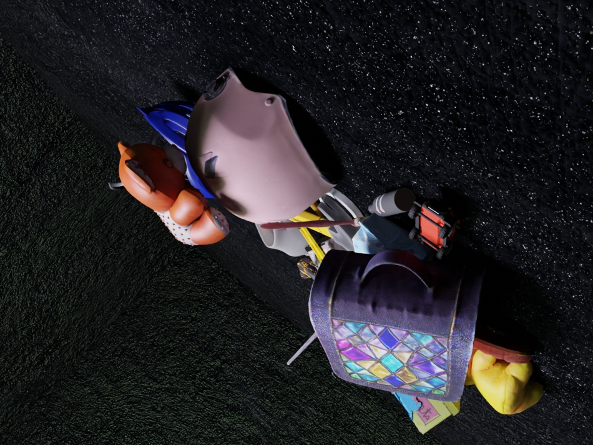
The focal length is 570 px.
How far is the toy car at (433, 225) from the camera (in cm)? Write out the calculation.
Edges: (437, 201), (437, 258)
Actual size ≈ 6.6 cm
Apparent size = 258 - 201 = 57 px
Depth = focal length × actual size / apparent size = 570 × 6.6 / 57 = 66.0 cm
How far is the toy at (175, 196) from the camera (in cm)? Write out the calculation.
Edges: (117, 144), (229, 233)
Actual size ≈ 20.1 cm
Apparent size = √((229 - 117)² + (233 - 144)²) = 143 px
Depth = focal length × actual size / apparent size = 570 × 20.1 / 143 = 80.1 cm
